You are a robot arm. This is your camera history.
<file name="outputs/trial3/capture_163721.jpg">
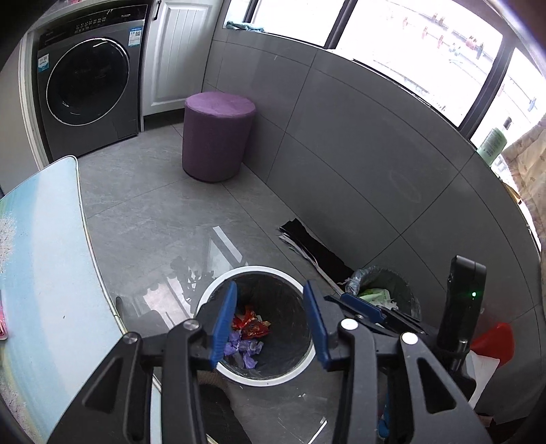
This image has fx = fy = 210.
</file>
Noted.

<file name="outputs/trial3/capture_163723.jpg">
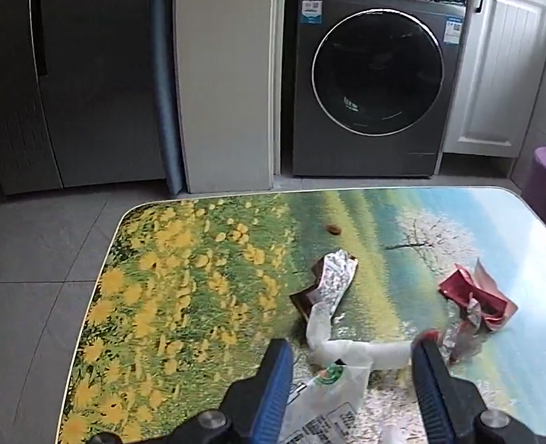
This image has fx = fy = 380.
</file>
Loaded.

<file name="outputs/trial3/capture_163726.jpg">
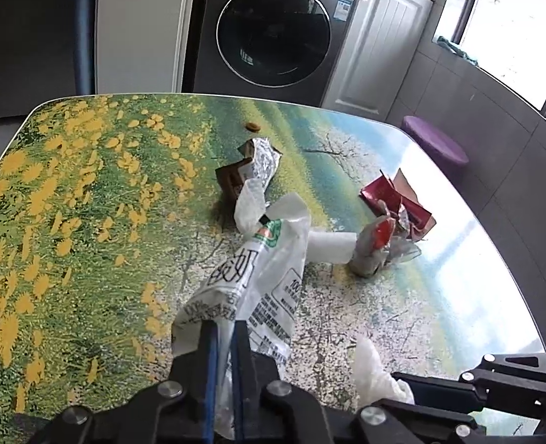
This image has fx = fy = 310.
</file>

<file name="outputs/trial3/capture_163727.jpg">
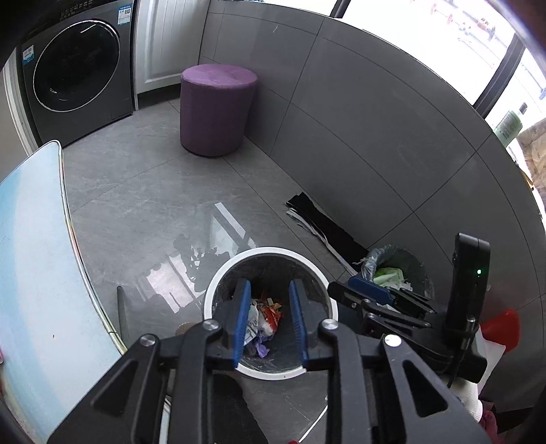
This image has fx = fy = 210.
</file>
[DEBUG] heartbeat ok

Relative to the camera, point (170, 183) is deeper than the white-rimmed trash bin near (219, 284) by 38.9 cm.
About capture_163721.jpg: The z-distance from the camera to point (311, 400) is 49.3 cm.
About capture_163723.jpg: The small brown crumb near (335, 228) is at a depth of 43.6 cm.
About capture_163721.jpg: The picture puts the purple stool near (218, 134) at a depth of 73.8 cm.
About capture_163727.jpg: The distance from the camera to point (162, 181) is 72.2 cm.
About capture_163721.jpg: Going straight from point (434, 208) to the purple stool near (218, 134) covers 79.6 cm.
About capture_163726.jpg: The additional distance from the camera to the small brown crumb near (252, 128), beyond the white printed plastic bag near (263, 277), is 19.6 cm.
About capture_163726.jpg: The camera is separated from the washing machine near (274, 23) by 104.0 cm.
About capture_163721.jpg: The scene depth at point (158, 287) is 58.8 cm.
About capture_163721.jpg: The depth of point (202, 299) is 36.0 cm.
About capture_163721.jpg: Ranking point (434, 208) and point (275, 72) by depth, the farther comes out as point (275, 72).
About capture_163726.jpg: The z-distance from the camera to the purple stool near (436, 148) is 92.5 cm.
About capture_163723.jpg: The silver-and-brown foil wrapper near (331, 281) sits 32.6 cm from the camera.
